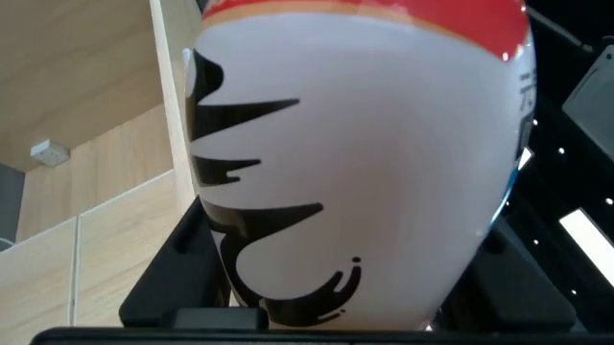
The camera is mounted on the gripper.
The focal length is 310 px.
Looking through the camera, point [68, 314] is about 31.6 centimetres away.
Of point [193, 255] and point [109, 235], the camera is closer to point [193, 255].
For point [87, 268] versus point [500, 292], closer to the camera is point [500, 292].
Straight-line distance, point [500, 292] to point [87, 268]: 39.0 centimetres.
